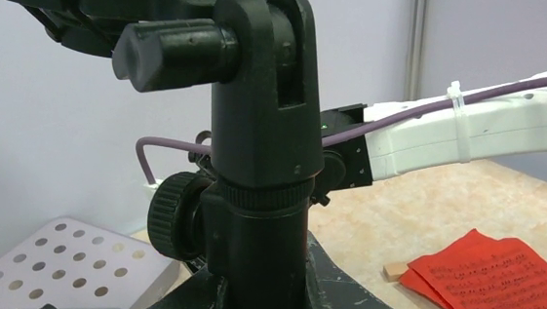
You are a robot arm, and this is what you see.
does the spot at pixel (x=62, y=57) exceed 0.44m in distance from the camera -> yes
How far is the spot at pixel (x=230, y=128) to the spot at pixel (x=191, y=285)? Round it. Answer in a sentence. -> As the crow flies, the spot at pixel (x=230, y=128) to the spot at pixel (x=191, y=285) is 0.04m.
Not the pixel distance, the real one: how far is the spot at pixel (x=91, y=202) from the spot at pixel (x=350, y=46)? Round it. Answer in a sentence. -> The spot at pixel (x=91, y=202) and the spot at pixel (x=350, y=46) are 0.65m apart.
Find the depth of the spot at pixel (x=230, y=128). Round it. Answer in a sentence. -> From the lens, the spot at pixel (x=230, y=128) is about 0.08m away.
The spot at pixel (x=350, y=46) — depth? Round it. Answer in a sentence. -> Seen from the camera, the spot at pixel (x=350, y=46) lies at a depth of 0.99m.
